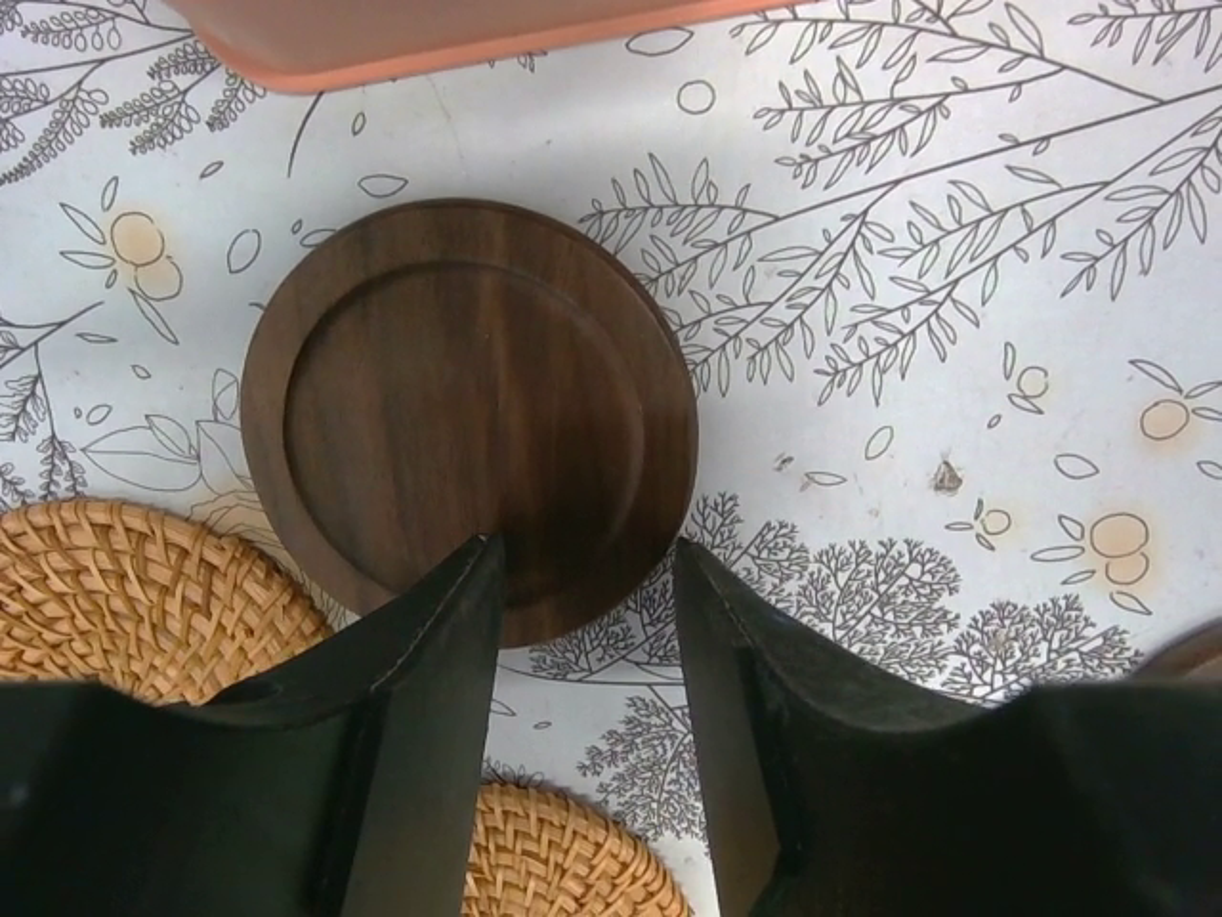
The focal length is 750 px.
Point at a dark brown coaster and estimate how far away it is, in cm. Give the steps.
Position in the image: (468, 409)
Opposite edges: (246, 364), (696, 470)
Size in the image = √((696 − 246)² + (470 − 364)²) = 462 px
Physical size ≈ 8.8 cm
Distance = focal length × physical size / size in the image = 750 × 8.8 / 462 = 14.3 cm
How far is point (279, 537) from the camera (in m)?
0.15
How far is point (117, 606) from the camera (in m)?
0.16
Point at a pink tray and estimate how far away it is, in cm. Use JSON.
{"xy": [422, 29], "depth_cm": 12.0}
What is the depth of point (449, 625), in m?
0.10
